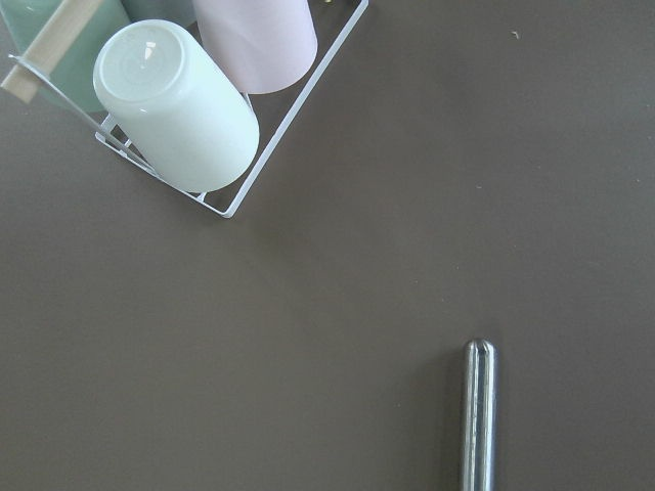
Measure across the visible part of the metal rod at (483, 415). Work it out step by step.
Real size ≈ 2.2 cm
Endpoints: (463, 414), (495, 416)
Apparent size = √((495 - 463)² + (416 - 414)²) = 32 px
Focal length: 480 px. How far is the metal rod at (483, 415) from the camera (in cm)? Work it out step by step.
Distance from the camera = focal length × real size / apparent size = 480 × 2.2 / 32 = 33.0 cm
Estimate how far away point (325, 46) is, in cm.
40.7
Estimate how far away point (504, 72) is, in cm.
39.7
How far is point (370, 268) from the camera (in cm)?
37.7
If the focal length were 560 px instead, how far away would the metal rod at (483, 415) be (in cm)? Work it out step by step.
Distance from the camera = focal length × real size / apparent size = 560 × 2.2 / 32 = 38.5 cm
